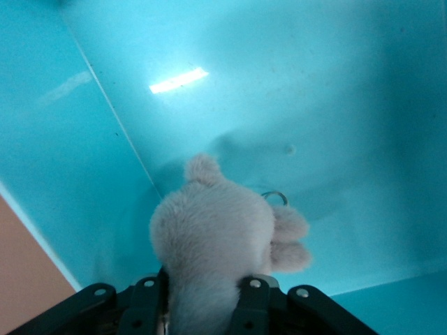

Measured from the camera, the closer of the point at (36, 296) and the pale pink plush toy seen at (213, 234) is the pale pink plush toy seen at (213, 234).
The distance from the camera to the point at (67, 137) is 5.8 inches.
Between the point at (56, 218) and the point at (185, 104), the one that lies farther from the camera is the point at (185, 104).
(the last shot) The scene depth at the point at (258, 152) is 7.9 inches.
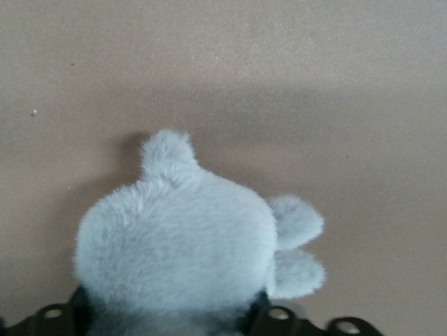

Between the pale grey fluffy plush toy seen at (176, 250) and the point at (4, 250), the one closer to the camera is the pale grey fluffy plush toy seen at (176, 250).
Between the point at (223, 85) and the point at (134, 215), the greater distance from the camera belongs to the point at (223, 85).
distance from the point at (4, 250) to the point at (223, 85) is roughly 4.8 inches
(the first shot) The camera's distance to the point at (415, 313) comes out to 8.3 inches.
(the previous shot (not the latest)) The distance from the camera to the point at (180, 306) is 4.3 inches.
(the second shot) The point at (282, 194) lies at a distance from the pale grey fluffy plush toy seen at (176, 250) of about 3.5 inches.
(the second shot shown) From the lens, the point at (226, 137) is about 7.0 inches away.
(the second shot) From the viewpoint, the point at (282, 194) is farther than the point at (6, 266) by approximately 1.6 inches.
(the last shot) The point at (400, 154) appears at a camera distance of 8.5 inches.
